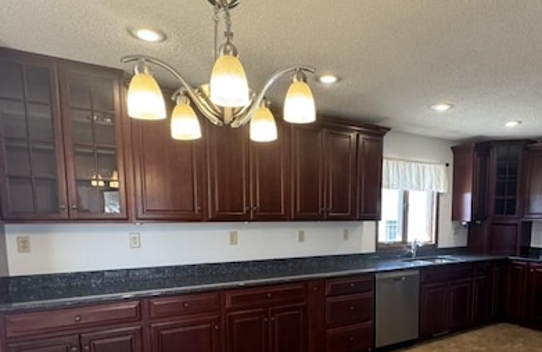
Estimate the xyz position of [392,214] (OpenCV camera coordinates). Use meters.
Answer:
(1.61, 0.51, 4.43)

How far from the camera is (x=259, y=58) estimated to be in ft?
7.61

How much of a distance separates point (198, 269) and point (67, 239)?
3.47ft

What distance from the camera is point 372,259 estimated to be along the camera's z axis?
4.03 m

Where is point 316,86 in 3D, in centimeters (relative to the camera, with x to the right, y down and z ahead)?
(38, -69, 281)

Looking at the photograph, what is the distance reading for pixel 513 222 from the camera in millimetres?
4518

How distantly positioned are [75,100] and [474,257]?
15.5ft

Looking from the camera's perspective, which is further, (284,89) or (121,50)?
(284,89)

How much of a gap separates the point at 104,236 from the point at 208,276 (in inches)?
36.0

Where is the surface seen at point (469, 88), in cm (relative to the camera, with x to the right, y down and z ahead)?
(159, -69, 275)

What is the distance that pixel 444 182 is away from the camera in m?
4.78

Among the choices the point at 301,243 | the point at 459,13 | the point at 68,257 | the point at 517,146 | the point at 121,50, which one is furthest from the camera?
the point at 517,146

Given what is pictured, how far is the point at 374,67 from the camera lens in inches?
94.9

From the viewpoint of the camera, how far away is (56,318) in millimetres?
2231

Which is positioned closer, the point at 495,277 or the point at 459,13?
the point at 459,13

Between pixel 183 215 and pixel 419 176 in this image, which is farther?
pixel 419 176

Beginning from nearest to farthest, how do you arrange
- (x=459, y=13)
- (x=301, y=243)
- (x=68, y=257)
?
(x=459, y=13) < (x=68, y=257) < (x=301, y=243)

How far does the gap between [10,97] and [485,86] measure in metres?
3.39

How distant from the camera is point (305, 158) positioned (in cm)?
340

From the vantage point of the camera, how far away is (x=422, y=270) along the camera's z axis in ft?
12.1

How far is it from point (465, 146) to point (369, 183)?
1.99 metres

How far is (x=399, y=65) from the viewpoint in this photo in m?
2.38

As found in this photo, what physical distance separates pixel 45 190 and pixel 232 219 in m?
1.37
